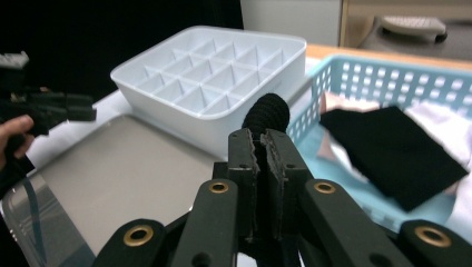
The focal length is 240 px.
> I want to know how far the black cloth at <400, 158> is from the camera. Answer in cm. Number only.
24.9
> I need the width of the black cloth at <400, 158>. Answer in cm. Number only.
7.5
